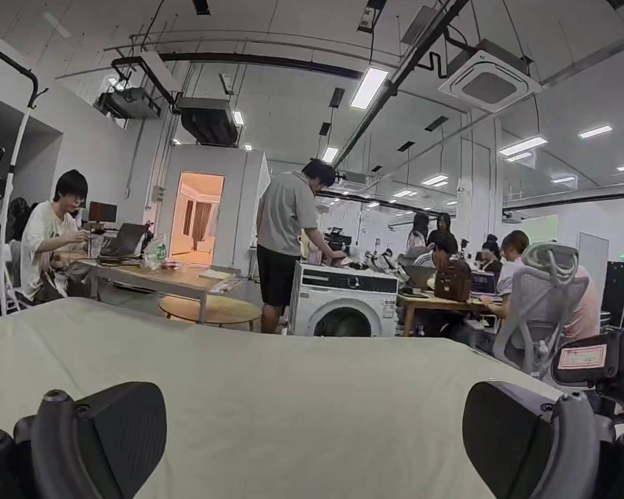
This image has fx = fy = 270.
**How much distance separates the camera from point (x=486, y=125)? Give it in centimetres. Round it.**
Somewhere near 592 cm.

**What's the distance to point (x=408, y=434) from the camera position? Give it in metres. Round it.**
Estimated at 0.50 m.

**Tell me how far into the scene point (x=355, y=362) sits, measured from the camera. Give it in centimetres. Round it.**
The camera is 94 cm from point (x=355, y=362).

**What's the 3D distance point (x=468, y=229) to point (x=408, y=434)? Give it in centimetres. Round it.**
Estimated: 657 cm.

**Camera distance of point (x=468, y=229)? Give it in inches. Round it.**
Roughly 233 in.

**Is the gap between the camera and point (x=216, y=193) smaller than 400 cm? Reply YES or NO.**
NO

